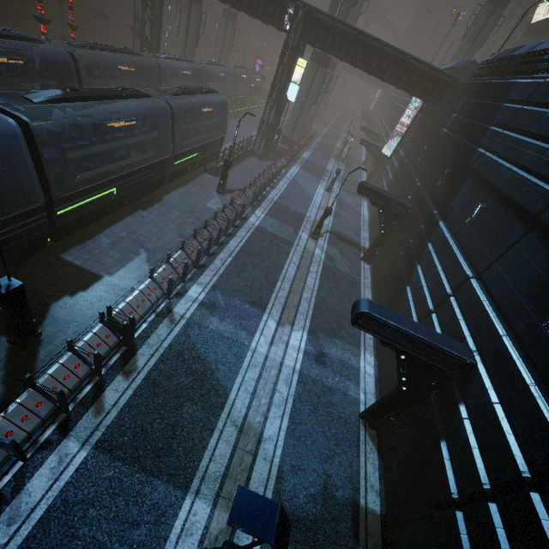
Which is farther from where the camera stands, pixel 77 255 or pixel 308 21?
pixel 308 21

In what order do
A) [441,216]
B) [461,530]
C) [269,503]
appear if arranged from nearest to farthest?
[269,503], [461,530], [441,216]

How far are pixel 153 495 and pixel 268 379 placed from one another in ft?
15.8

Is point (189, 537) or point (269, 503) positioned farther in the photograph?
point (189, 537)

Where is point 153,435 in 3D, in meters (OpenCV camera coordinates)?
(-3.47, 4.63, 7.91)

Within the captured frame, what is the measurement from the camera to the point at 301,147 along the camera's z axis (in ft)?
115

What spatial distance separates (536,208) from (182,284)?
12.9 m

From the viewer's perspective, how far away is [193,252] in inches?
532

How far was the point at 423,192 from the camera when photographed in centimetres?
1684

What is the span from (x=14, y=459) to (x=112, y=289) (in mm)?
5852

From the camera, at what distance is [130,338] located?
959 cm

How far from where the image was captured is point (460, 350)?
25.3 ft

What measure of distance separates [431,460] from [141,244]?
13.9 m

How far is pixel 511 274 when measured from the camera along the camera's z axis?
8.14 m

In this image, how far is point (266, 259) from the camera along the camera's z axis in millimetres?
16109

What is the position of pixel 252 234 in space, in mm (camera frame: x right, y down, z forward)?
(-1397, -2548, 17531)

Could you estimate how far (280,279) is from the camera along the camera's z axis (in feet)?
50.1

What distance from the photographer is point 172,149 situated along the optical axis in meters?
16.7

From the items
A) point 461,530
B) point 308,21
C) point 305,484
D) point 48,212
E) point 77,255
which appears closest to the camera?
point 461,530

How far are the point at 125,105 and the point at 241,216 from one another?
835 cm

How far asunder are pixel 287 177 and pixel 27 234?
21.9m

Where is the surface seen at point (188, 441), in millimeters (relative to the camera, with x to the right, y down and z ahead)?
(-2544, 4924, 8102)

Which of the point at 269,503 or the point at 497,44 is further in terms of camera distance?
the point at 497,44
